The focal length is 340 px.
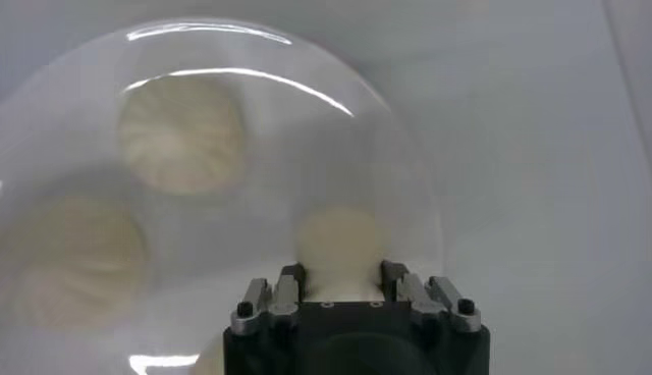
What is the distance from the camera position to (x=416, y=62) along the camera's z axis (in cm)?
27.1

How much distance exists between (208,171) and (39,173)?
0.103 meters

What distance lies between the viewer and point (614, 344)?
0.925ft

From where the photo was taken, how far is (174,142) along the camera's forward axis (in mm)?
232

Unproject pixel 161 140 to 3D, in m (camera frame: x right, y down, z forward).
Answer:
(-0.115, -0.037, 0.230)

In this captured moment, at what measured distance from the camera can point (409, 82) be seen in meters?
0.269

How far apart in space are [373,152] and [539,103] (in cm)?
15.8

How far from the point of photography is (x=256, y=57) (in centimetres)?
23.4

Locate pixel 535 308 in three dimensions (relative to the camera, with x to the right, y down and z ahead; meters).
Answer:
(0.169, 0.094, 0.272)

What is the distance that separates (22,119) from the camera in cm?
20.7

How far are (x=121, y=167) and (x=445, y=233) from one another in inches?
9.50

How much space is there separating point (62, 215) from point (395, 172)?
228 mm

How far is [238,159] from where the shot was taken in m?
0.239

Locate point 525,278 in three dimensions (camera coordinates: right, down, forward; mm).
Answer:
(161, 69, 273)

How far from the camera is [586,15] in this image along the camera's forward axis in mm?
295

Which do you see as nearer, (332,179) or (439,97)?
(332,179)

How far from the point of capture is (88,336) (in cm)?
22.3

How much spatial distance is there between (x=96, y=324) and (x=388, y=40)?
29.9 centimetres

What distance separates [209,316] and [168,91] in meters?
0.158

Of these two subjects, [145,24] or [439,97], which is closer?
[145,24]

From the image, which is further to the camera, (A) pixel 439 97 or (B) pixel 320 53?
(A) pixel 439 97
